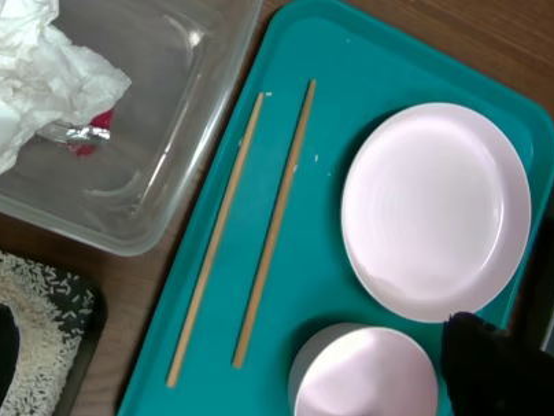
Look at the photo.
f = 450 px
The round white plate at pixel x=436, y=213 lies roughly 35.0 centimetres from the fingertips.
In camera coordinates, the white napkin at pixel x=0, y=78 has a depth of 26.8 centimetres.
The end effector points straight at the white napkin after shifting 14.0 centimetres left and 0.4 centimetres up.
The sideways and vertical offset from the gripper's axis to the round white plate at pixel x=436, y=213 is 18.2 centimetres right and 13.5 centimetres down.
